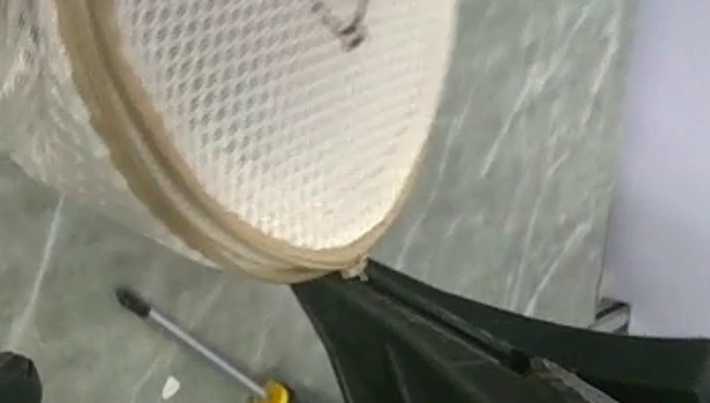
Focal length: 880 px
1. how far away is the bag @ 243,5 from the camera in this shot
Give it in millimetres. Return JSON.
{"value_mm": 210}
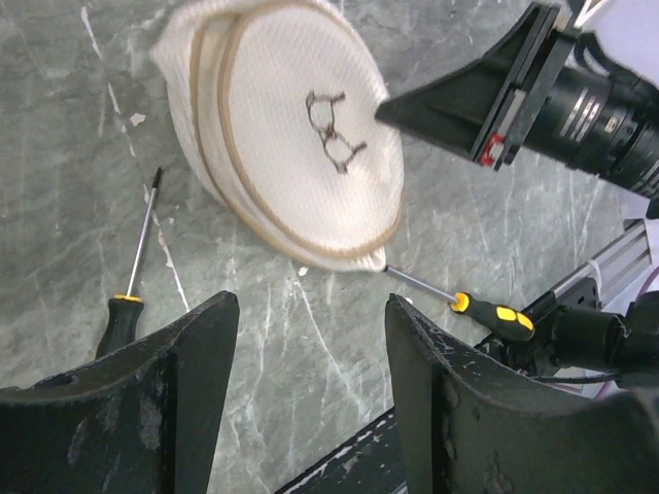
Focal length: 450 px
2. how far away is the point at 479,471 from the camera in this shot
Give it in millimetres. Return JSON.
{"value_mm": 59}
